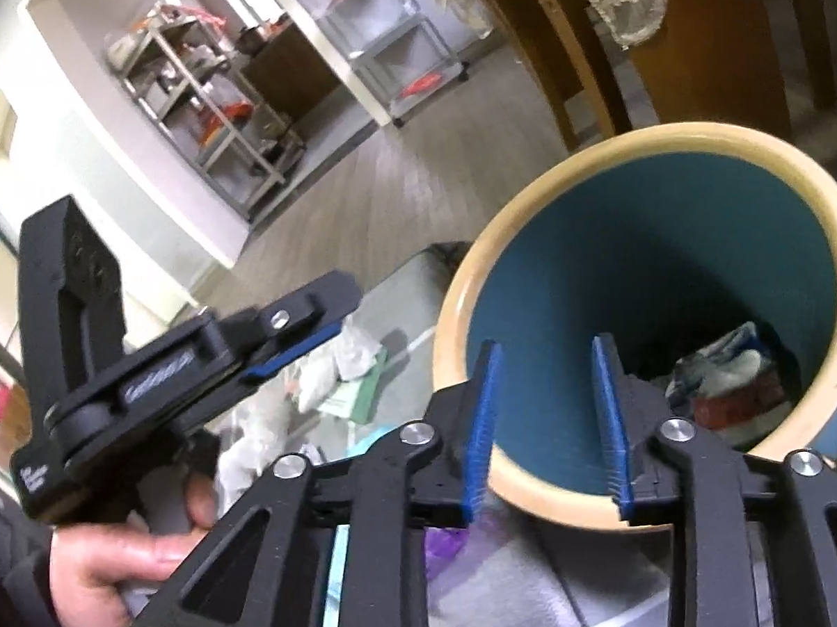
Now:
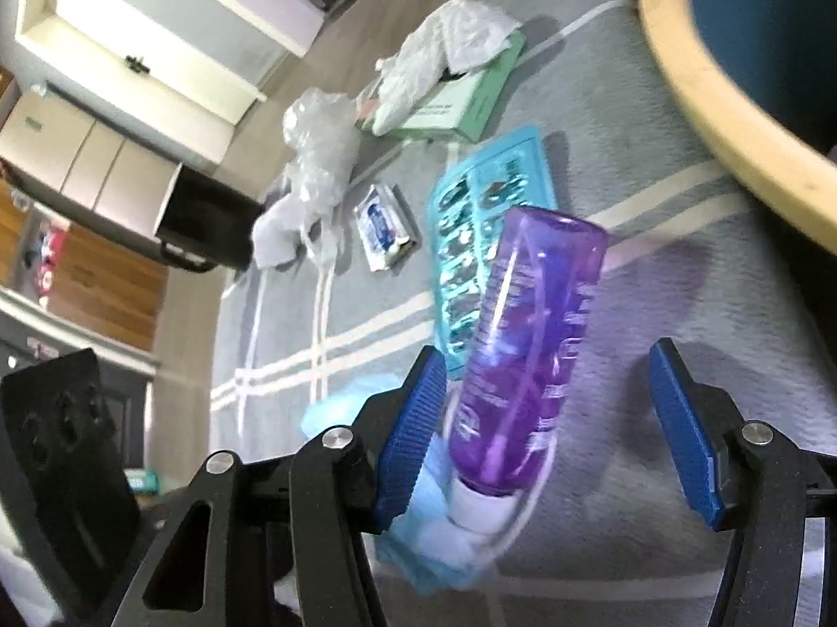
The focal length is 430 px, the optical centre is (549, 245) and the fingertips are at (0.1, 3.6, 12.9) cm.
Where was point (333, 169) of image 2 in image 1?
[275, 431]
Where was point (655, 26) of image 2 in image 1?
[438, 377]
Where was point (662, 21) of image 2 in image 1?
[441, 374]
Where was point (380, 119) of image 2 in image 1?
[303, 402]
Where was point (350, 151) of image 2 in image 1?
[285, 417]
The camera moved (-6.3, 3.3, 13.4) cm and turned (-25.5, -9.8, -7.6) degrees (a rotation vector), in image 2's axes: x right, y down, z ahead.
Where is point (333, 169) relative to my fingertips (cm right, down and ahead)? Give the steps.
In image 1: (275, 431)
Lens distortion: too large to triangulate
Depth ≈ 25.7 cm
Right of the camera ≈ -14.4 cm
Down from the camera ≈ -5.0 cm
From the fingertips = (right, down, depth) - fingertips = (-14.4, -5.0, 25.7) - (0.1, 3.6, 12.9) = (-14.5, -8.6, 12.8) cm
Between the fingers? no
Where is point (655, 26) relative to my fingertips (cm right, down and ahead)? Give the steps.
In image 1: (438, 377)
Lens distortion: too large to triangulate
Depth ≈ 12.9 cm
Right of the camera ≈ 3.6 cm
Down from the camera ≈ -7.4 cm
From the fingertips = (right, down, depth) - fingertips = (3.6, -7.4, 12.9) - (0.1, 3.6, 12.9) = (3.5, -11.0, 0.0) cm
Between the fingers? no
